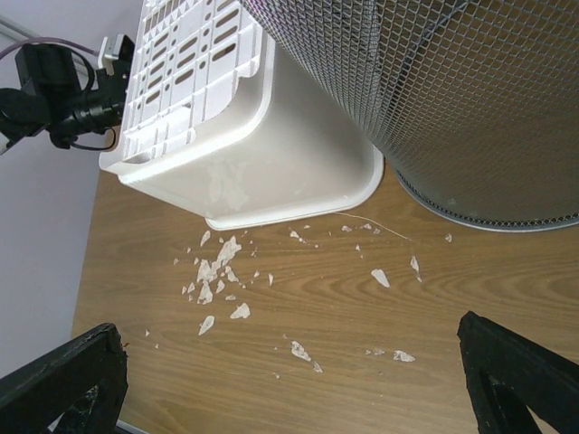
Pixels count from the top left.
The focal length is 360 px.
Question: What is the depth gap between the gripper fingertips and the large container at (232, 136), along the approach direction only?
Answer: 19.9 centimetres

Question: Distance and direction, both horizontal and vertical, from the gripper's aim to the large container at (232, 136)?
Answer: 4.5 centimetres left; 0.9 centimetres up

